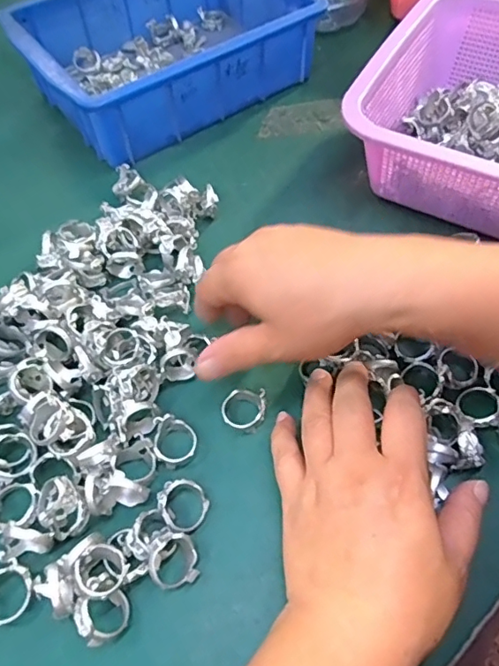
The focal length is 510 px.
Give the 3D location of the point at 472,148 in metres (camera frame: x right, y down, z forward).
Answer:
(0.161, -0.133, 0.359)

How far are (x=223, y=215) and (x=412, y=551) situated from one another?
274 mm

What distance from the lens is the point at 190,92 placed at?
1.356ft

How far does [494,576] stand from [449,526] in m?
0.048

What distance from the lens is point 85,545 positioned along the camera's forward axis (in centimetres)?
26.0

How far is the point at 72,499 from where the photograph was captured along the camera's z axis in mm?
272

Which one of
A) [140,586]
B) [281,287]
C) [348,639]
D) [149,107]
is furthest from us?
[149,107]

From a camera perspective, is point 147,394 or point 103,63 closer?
point 147,394

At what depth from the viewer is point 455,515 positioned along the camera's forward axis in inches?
9.80

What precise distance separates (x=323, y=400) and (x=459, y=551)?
94 millimetres

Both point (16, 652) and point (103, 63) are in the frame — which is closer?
point (16, 652)

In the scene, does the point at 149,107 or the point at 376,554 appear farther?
the point at 149,107

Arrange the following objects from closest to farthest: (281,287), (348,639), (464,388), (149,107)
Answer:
1. (348,639)
2. (281,287)
3. (464,388)
4. (149,107)

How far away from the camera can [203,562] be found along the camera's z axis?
271 millimetres

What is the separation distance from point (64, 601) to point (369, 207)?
32.5cm

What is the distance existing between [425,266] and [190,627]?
20.6cm

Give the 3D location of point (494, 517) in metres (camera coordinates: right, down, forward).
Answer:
(0.133, 0.099, 0.278)

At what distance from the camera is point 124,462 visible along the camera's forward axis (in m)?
0.298

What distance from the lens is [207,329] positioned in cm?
34.8

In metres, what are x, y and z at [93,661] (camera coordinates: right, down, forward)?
(-0.074, 0.156, 0.250)

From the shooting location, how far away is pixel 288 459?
0.891ft

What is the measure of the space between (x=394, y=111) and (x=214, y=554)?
0.346 m

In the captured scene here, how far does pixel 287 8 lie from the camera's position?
0.460 meters
